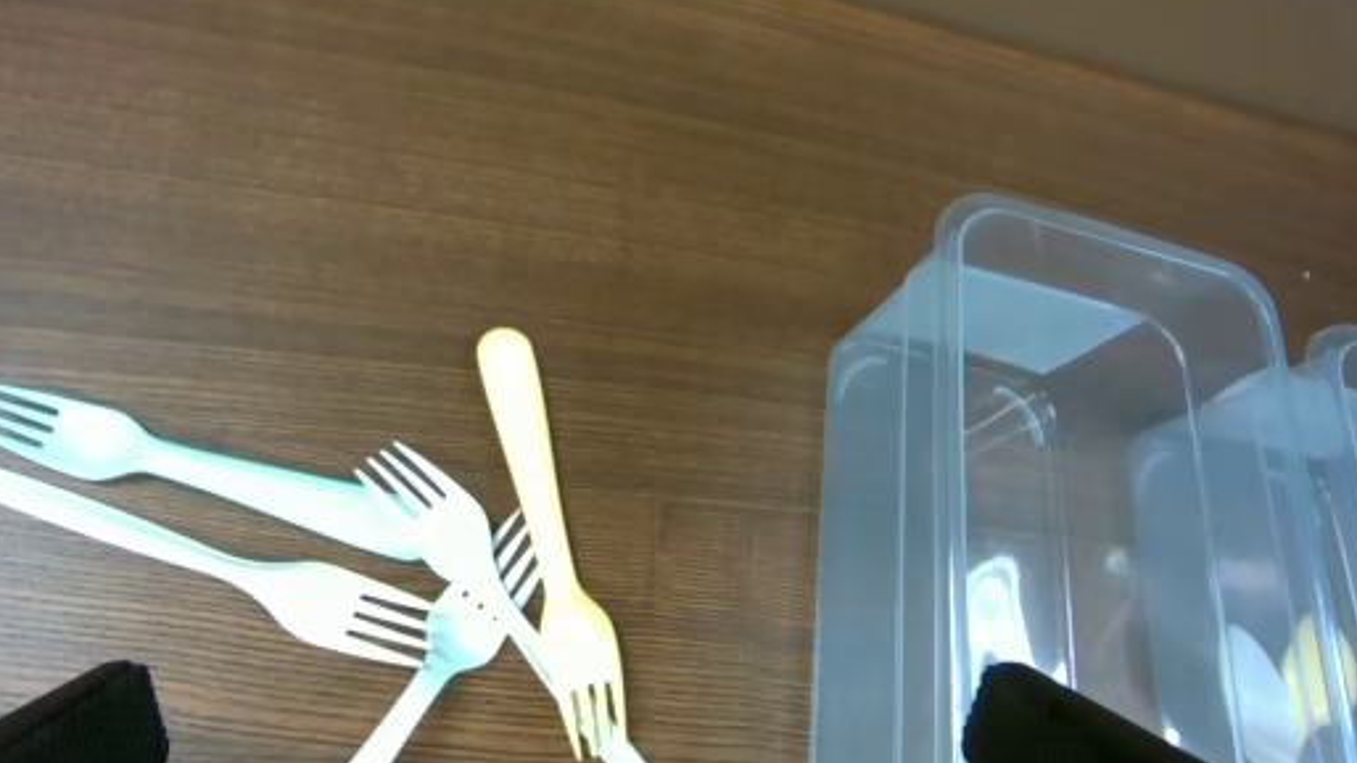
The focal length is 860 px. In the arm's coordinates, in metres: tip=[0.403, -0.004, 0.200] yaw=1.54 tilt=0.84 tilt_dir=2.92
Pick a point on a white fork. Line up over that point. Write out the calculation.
White fork: pixel (344, 611)
Going straight down, the gripper lands at: (437, 715)
Error right in the image ≈ -0.034 m
Error up in the image ≈ 0.033 m
Image right, in the arm's axes = (cos(yaw), sin(yaw)) = (cos(1.54), sin(1.54)) = (0.031, 1.000)
Image up, in the arm's axes = (-sin(yaw), cos(yaw)) = (-1.000, 0.031)
Move = error right * image right + error up * image up = -0.034 * (0.031, 1.000) + 0.033 * (-1.000, 0.031) = (-0.034, -0.033) m
New position = tip + move = (0.403, -0.004) + (-0.034, -0.033) = (0.369, -0.037) m
Length of the move = sqrt((-0.034)^2 + (-0.033)^2) = 0.047 m
Lined up already (within 0.02 m)? 0.047 >= 0.02, so no
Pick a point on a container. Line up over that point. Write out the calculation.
Container: pixel (1073, 526)
Going straight down, the gripper lands at: (437, 715)
Error right in the image ≈ 0.268 m
Error up in the image ≈ 0.079 m
Image right, in the arm's axes = (cos(yaw), sin(yaw)) = (cos(1.54), sin(1.54)) = (0.031, 1.000)
Image up, in the arm's axes = (-sin(yaw), cos(yaw)) = (-1.000, 0.031)
Move = error right * image right + error up * image up = 0.268 * (0.031, 1.000) + 0.079 * (-1.000, 0.031) = (-0.071, 0.270) m
New position = tip + move = (0.403, -0.004) + (-0.071, 0.270) = (0.332, 0.266) m
Length of the move = sqrt((-0.071)^2 + 0.270^2) = 0.279 m
Lined up already (within 0.02 m)? 0.279 >= 0.02, so no
